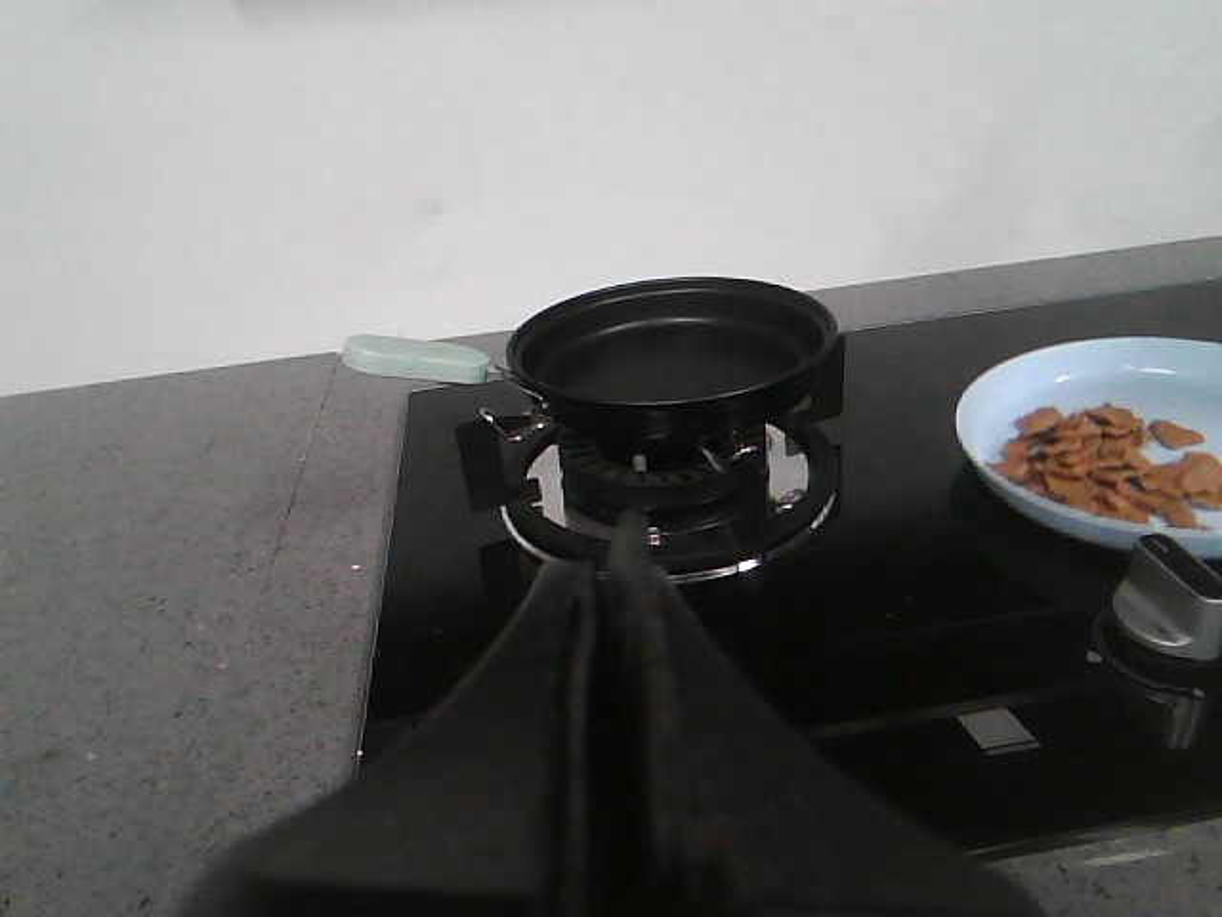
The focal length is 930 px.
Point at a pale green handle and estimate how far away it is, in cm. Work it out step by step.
Location: (375, 354)
Edge pixels: (342, 352), (492, 366)
Size in the image = √((492 - 342)² + (366 - 352)²) = 151 px
Physical size ≈ 6.6 cm
Depth = focal length · physical size / size in the image = 930 · 6.6 / 151 = 40.6 cm
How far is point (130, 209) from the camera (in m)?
0.662
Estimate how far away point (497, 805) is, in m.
0.064
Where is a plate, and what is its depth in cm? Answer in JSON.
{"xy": [1159, 377], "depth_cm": 52.3}
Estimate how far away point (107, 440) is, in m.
0.627
